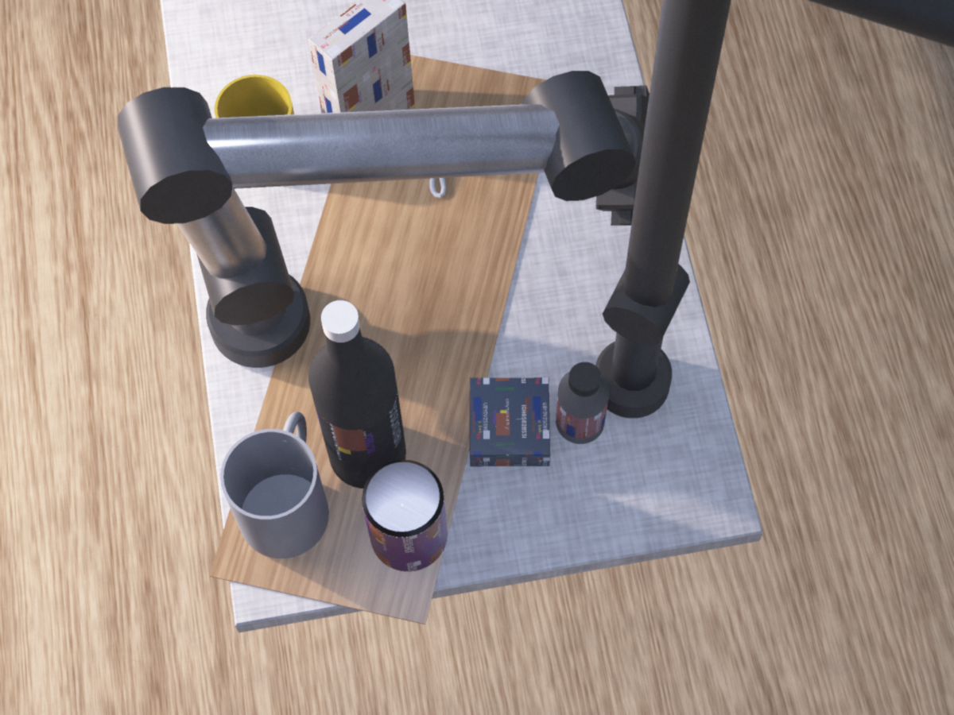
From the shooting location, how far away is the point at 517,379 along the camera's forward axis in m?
1.61

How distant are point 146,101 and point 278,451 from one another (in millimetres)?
369

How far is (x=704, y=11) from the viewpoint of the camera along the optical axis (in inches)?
41.57

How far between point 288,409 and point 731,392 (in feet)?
3.50

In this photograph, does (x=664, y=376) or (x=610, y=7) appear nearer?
(x=664, y=376)

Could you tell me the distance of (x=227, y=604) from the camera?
7.895 feet

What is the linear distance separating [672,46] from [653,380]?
1.828ft

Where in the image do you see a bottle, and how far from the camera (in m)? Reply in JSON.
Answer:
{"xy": [355, 398], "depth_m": 1.420}

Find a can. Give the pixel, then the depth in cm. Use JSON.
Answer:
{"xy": [405, 515], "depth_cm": 147.3}

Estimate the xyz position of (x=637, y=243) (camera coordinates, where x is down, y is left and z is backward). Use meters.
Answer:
(-0.093, -0.131, -1.354)

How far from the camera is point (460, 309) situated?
1681mm

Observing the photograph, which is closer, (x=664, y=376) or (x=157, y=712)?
(x=664, y=376)

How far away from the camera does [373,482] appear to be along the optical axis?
1.49 m

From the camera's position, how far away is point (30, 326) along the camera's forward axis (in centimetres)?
260.1

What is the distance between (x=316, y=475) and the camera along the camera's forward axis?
1487 millimetres

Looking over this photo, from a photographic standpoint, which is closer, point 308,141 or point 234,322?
point 308,141

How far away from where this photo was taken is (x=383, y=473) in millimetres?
1490

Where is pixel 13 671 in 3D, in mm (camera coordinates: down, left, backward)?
(451, 664, -2369)

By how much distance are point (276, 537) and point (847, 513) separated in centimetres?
119.0
